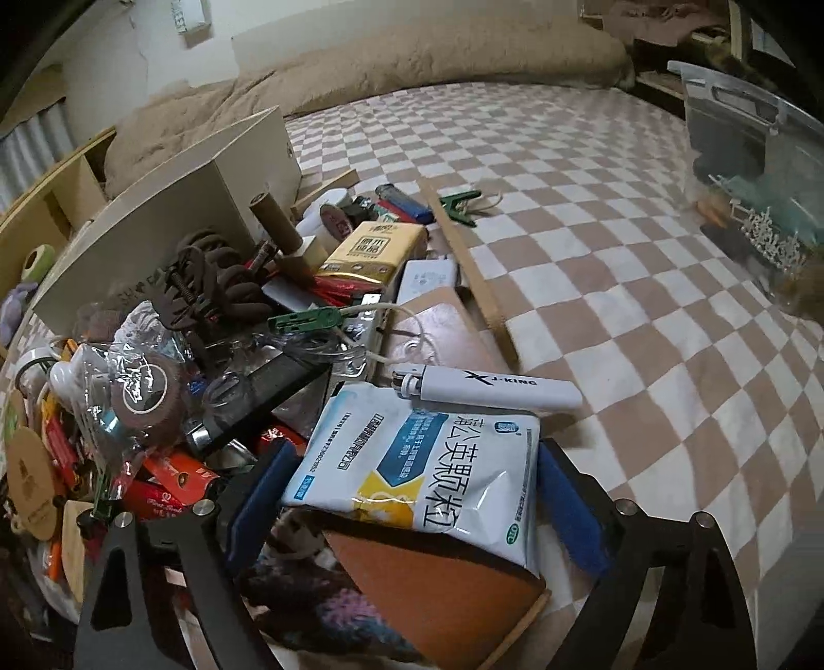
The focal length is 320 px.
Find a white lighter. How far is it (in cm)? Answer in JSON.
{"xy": [489, 387], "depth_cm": 11.1}
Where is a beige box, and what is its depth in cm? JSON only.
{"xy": [169, 222], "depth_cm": 16.3}
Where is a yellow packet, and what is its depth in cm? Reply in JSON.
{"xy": [375, 253], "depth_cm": 20.0}
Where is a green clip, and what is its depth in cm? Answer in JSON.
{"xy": [303, 320], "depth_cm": 15.3}
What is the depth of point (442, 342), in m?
0.151
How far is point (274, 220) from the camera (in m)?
0.173
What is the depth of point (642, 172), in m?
0.301
